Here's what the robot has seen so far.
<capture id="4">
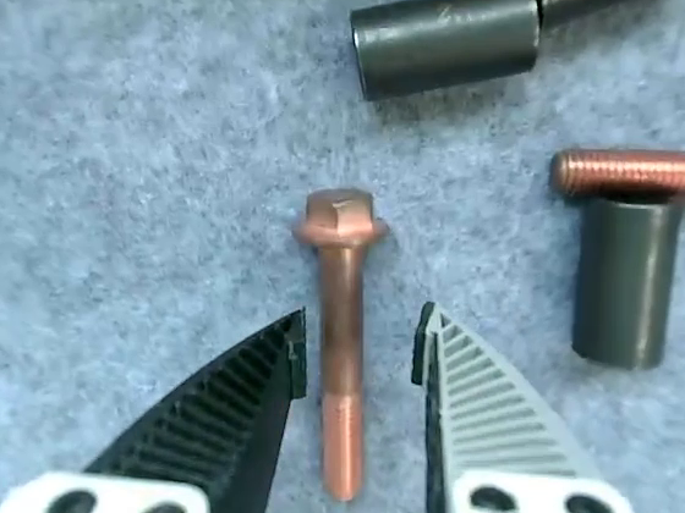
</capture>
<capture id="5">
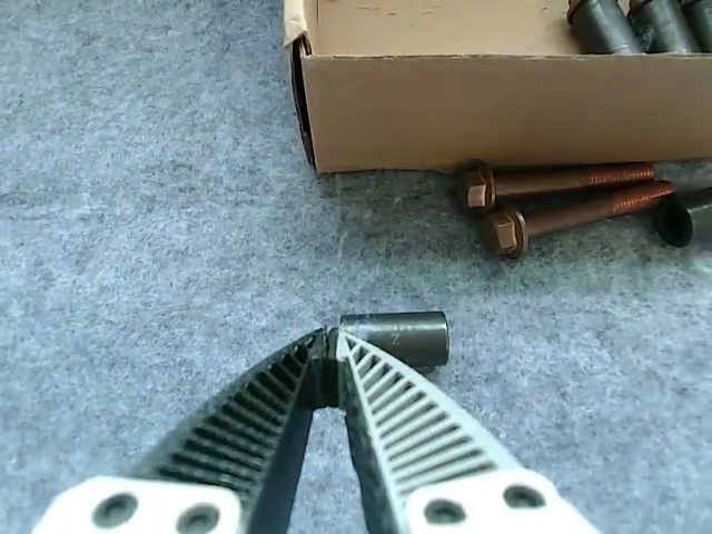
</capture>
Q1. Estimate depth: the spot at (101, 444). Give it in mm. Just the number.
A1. 160

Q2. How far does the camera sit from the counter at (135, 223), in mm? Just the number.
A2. 188

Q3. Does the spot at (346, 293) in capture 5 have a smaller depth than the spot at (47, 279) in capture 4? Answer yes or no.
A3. No.

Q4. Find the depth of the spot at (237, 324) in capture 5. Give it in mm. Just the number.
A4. 174

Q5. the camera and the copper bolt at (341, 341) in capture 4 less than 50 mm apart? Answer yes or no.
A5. No.

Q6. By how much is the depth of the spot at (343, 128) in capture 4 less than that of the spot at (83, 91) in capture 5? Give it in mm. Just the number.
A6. 93

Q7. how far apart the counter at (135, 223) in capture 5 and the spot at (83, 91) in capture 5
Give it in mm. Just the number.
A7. 69

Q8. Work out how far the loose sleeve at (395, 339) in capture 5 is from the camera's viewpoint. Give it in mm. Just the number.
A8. 157

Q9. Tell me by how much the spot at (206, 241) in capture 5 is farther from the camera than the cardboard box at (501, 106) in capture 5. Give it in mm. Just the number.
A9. 30

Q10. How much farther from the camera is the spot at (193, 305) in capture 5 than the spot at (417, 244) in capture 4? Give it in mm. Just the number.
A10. 52

